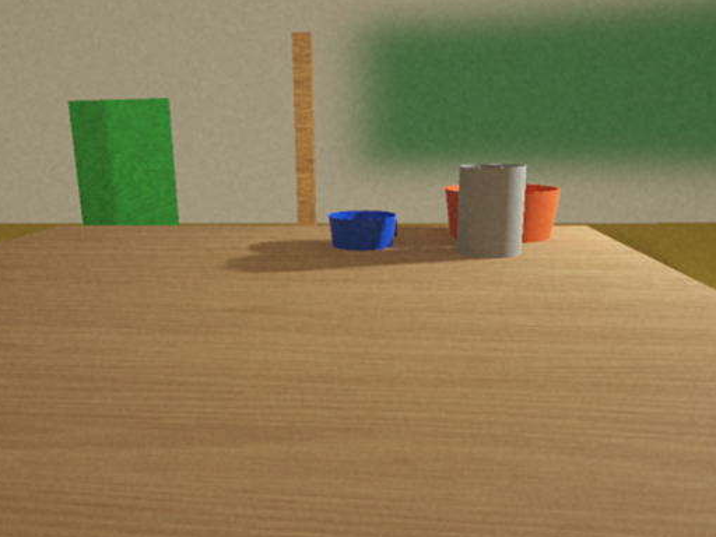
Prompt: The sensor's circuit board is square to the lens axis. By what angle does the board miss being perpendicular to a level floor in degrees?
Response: Roughly 13 degrees

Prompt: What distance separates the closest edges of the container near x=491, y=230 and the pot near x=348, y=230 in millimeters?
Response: Roughly 110 millimetres

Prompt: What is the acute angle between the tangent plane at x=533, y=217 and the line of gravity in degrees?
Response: Roughly 7 degrees

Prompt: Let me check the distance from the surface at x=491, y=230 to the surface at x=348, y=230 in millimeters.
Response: Roughly 236 millimetres

